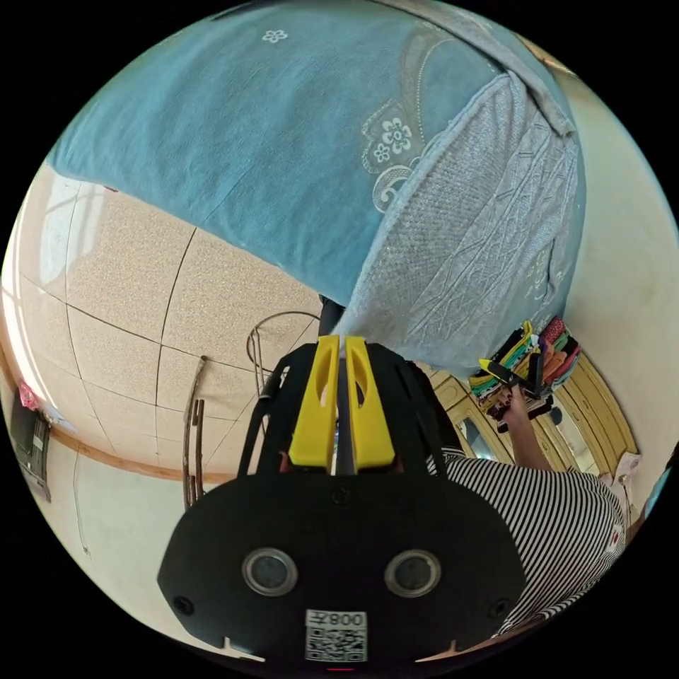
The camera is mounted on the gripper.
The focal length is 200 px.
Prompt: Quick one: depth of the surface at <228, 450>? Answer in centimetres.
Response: 173.4 centimetres

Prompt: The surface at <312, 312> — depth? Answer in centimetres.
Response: 89.5 centimetres

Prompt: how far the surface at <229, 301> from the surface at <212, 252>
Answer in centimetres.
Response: 21.0 centimetres

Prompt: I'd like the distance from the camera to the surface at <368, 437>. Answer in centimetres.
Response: 6.7 centimetres

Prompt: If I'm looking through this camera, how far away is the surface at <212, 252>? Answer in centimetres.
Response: 53.4 centimetres

